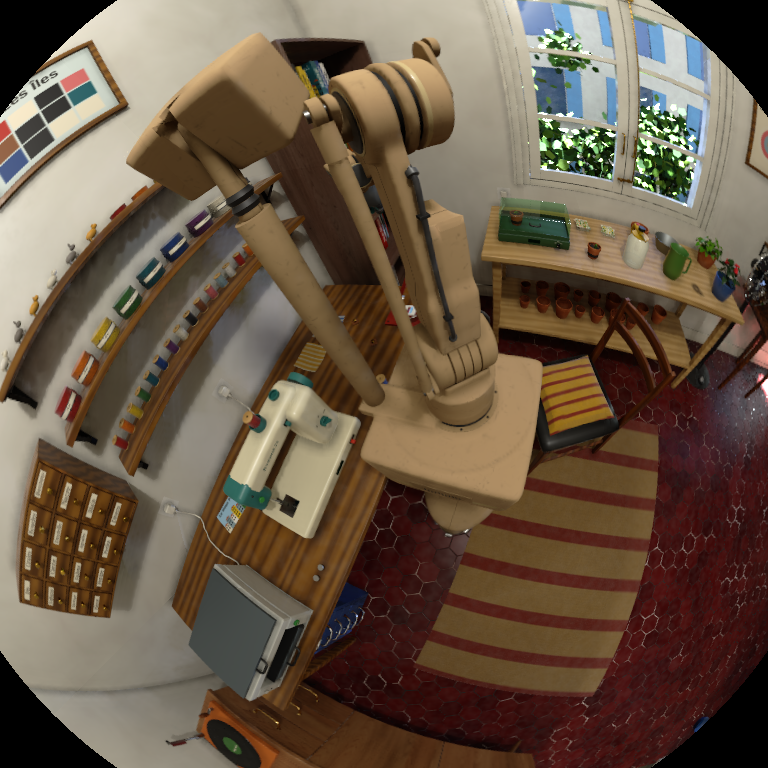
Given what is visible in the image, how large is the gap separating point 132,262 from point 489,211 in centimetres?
182.0

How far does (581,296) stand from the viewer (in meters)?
1.43

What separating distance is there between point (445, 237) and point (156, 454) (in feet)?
3.53

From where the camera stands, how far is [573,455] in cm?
130.9

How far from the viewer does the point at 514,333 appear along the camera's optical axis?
1826 millimetres

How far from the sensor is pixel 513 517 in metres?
1.26

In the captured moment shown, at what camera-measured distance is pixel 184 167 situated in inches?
7.62

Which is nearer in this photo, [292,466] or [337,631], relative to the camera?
[292,466]

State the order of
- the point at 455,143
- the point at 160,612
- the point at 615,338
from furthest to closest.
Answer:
the point at 615,338
the point at 455,143
the point at 160,612

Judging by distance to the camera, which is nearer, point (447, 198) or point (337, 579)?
point (337, 579)

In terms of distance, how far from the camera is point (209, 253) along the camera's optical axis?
81.0 cm

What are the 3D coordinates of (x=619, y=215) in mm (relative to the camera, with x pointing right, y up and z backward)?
(1368, 979, -1016)

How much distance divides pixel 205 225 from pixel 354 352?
27.67 inches

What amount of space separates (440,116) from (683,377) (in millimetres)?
2146

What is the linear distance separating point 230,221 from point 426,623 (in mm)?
2052

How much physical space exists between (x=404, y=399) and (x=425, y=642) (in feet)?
4.54

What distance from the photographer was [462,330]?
1.228 ft

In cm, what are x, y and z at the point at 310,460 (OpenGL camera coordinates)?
(-23.5, -24.4, -85.8)

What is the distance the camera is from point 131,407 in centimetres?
61.2

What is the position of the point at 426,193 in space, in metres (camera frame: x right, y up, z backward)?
(0.270, 1.212, -1.497)

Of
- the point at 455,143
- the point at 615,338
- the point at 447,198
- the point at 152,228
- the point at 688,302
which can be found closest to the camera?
the point at 152,228

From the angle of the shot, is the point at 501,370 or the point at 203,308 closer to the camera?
the point at 501,370

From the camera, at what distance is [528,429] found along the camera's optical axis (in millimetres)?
522
